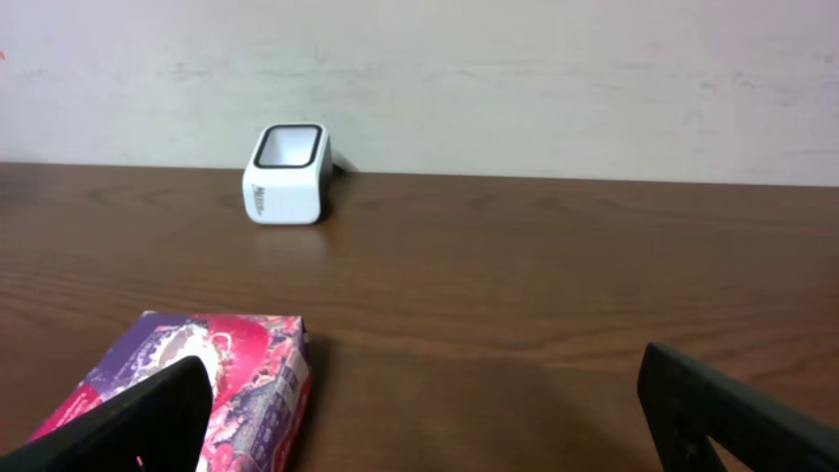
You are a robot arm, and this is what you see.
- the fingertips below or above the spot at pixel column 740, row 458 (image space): Above
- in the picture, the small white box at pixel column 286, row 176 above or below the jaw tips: Above
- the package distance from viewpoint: 25cm
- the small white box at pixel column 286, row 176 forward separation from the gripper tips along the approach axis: 38cm
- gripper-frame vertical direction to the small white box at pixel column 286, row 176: Down
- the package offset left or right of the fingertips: Left: 10cm
